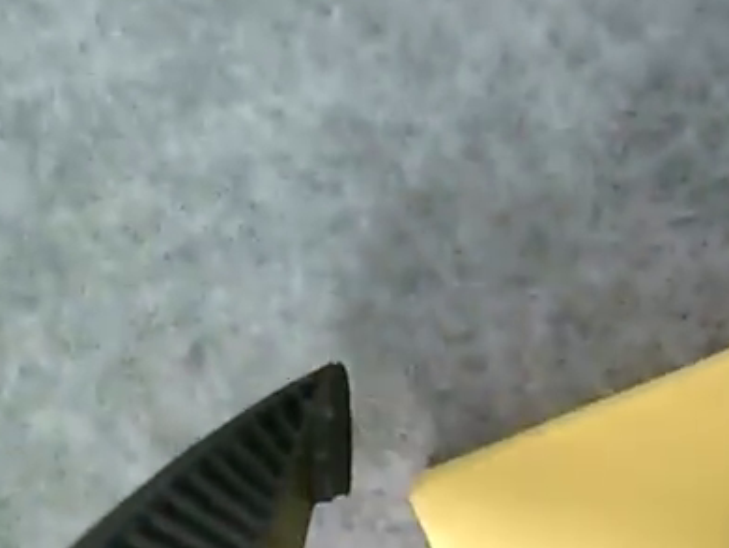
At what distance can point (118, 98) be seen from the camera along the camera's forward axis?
0.445ft

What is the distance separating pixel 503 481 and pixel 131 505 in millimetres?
49

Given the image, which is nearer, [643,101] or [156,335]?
[643,101]

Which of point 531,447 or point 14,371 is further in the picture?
point 14,371

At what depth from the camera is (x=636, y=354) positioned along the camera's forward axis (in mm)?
115

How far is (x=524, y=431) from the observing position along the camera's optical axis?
0.119 meters

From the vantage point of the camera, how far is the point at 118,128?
13.6cm

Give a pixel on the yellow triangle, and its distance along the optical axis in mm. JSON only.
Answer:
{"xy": [655, 504], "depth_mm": 109}

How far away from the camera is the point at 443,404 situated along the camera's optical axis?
0.124 metres

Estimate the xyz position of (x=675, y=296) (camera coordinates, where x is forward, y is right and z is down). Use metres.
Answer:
(0.113, 0.042, 0.003)

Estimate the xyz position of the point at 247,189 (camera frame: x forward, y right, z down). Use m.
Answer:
(0.130, -0.018, -0.013)

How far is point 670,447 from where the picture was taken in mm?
108

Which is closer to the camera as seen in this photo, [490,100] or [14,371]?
[490,100]

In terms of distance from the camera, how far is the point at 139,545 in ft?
0.298

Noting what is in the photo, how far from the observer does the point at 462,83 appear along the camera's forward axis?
119 millimetres

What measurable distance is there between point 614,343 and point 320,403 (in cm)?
4.1

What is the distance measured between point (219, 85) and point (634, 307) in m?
0.070
